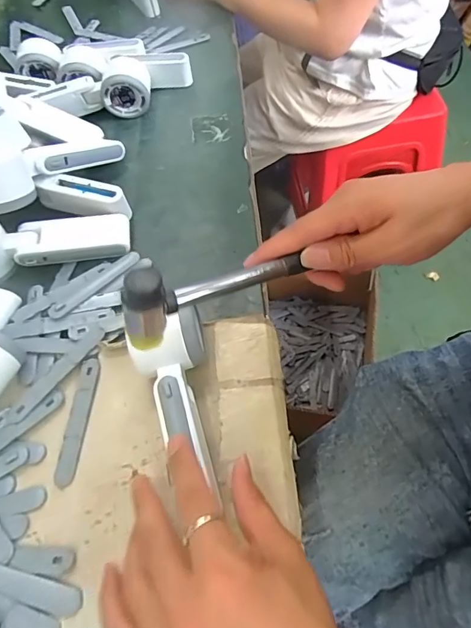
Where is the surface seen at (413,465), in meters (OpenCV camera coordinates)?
(0.168, 0.137, 0.428)

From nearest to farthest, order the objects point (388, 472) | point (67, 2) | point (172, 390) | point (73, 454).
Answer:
1. point (172, 390)
2. point (73, 454)
3. point (388, 472)
4. point (67, 2)

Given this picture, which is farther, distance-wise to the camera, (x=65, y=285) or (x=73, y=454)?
(x=65, y=285)

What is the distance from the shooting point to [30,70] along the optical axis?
566mm

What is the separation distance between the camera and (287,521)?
13.45 inches

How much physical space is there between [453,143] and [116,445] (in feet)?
4.650

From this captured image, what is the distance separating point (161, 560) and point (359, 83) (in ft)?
2.446

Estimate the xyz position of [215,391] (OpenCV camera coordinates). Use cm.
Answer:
(-1.4, 6.0, 38.7)

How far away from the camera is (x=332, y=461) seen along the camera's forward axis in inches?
17.37

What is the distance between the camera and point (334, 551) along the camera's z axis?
412 mm

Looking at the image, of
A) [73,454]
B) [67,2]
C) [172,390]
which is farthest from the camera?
[67,2]

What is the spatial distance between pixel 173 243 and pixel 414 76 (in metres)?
0.591

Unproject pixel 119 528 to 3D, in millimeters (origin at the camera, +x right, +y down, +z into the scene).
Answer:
(-78, 145, 352)

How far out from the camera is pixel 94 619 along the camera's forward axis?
332 mm

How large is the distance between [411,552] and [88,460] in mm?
290

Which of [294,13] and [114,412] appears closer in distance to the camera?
[114,412]

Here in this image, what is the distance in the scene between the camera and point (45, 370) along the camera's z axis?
411 mm

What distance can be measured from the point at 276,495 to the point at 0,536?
19.3 cm

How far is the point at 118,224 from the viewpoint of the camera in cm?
45.9

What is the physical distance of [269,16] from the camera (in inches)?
23.72

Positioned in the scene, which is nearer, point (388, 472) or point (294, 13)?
point (388, 472)

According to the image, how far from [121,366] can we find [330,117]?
24.54 inches

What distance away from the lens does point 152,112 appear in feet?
1.842
